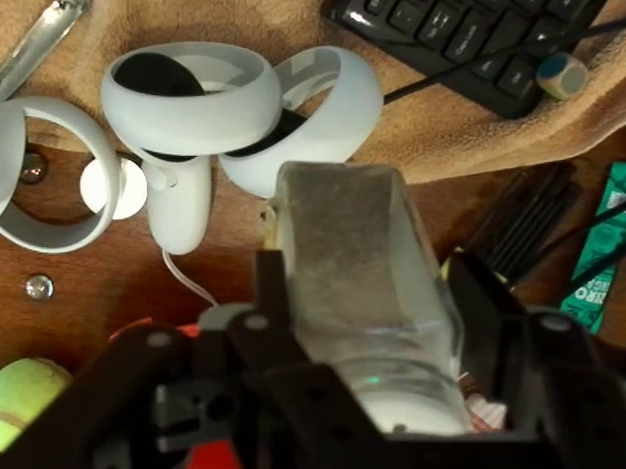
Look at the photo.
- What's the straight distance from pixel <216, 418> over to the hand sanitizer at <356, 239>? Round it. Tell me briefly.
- Around 7 cm.
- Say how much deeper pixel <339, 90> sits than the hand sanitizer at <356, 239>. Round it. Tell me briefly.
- That's about 15 cm.
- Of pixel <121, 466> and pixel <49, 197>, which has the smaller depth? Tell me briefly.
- pixel <121, 466>
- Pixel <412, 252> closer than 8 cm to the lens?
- No.
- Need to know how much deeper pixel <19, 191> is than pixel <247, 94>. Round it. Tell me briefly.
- 8 cm.
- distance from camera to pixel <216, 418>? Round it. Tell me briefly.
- The camera is 12 cm from pixel <216, 418>.
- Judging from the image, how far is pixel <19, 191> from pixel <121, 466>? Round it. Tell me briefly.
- Best guess: 34 cm.
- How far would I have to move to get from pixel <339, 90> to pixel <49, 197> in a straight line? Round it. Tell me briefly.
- Roughly 20 cm.
